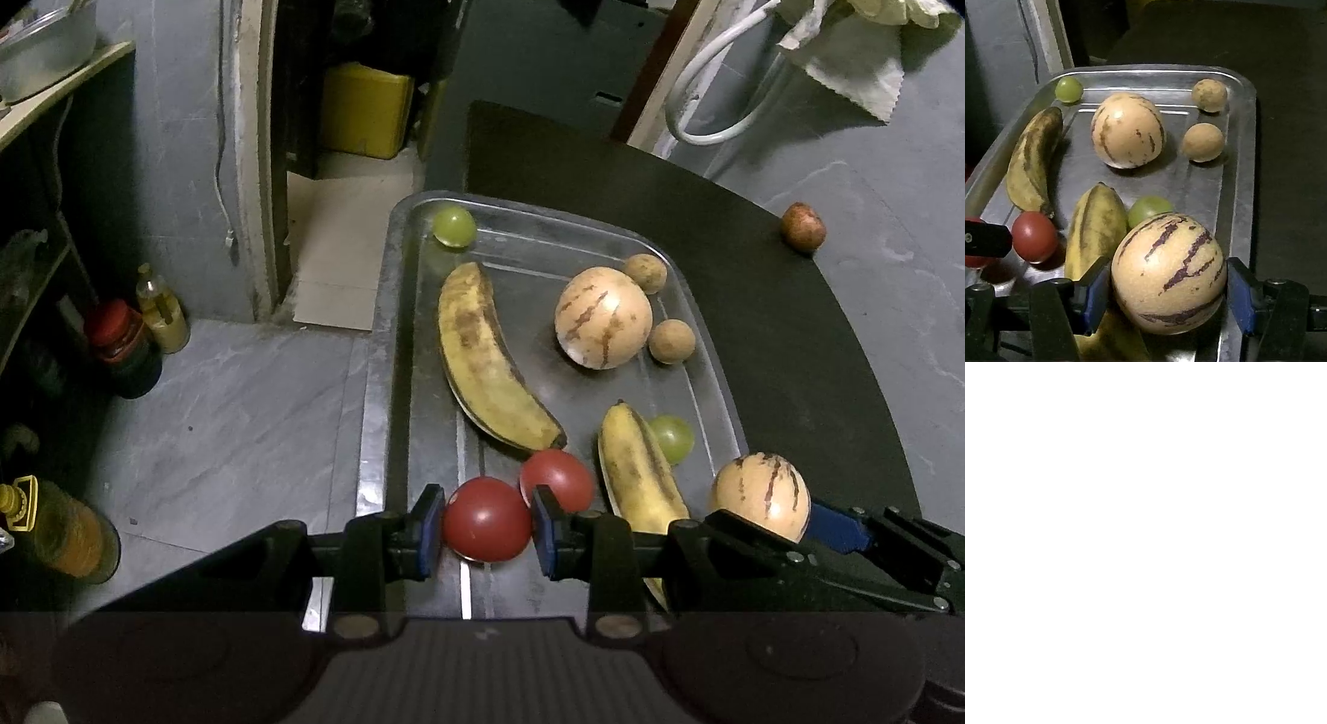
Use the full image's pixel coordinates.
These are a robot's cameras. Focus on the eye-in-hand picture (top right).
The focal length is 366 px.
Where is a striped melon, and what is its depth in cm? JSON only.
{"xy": [1168, 273], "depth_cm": 12.4}
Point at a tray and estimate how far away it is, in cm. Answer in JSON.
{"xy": [1243, 135], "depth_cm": 25.9}
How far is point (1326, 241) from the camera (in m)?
0.209
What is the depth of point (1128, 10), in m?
1.606
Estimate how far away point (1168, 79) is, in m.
0.328
